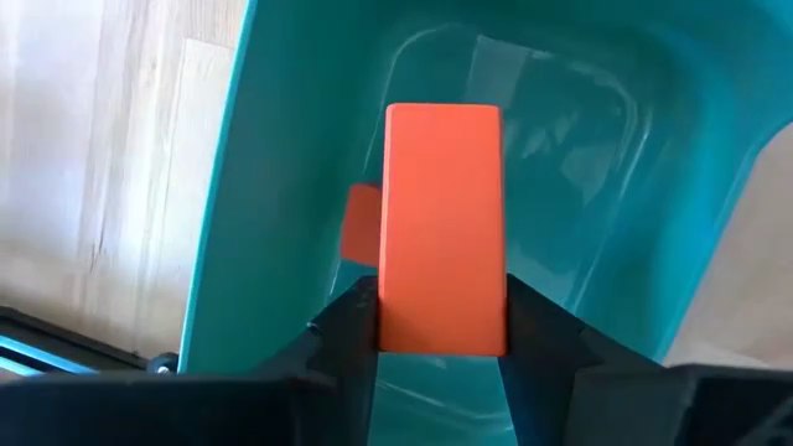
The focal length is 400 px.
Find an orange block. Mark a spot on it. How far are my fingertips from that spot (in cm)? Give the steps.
Where the fingertips would meet: at (436, 297), depth: about 11.0 cm
Orange block: at (441, 274), depth: about 9.0 cm
Ahead = object depth - fingertip depth = 9.0 - 11.0 = -2.0 cm
Right of the fingertips: about -0.1 cm
Down from the fingertips: about -0.8 cm
Distance = sqrt(ahead^2 + right^2 + down^2) = sqrt((-2.0)^2 + (-0.1)^2 + (-0.8)^2) = 2.2 cm
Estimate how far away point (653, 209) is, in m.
0.158
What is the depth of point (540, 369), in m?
0.071
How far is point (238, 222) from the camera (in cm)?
12.4
